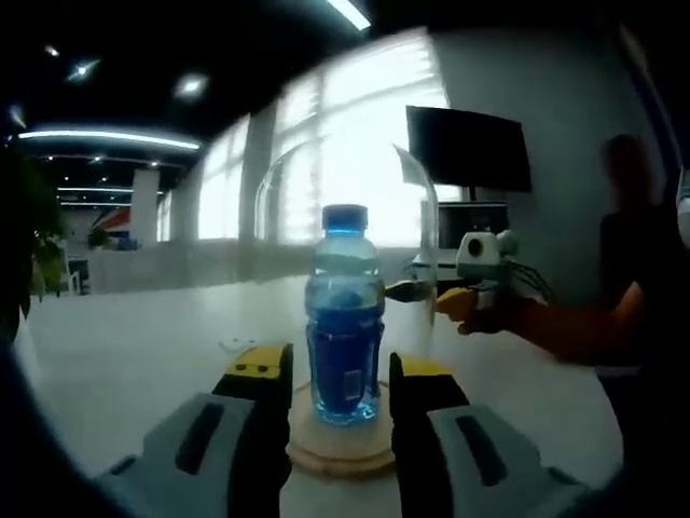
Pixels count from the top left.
Between the surface at 201,369 and the surface at 354,231, how far is it in centimetres? No need to be exact. Digits only.
=> 35
Between the surface at 464,92 and the surface at 298,364, how far is it in centimetres? No need to be exact. Digits only.
=> 171
Between the surface at 358,218 and the surface at 514,403, how far is it in centimetres? No need to be exact. Digits only.
=> 30
How far off is the surface at 201,369 from whoever took this picture in centimetres? No need to be exact. Digits only.
=> 29
What distance is the surface at 358,218 from the camera at in centimetres? No need to be exact. Digits only.
=> 19
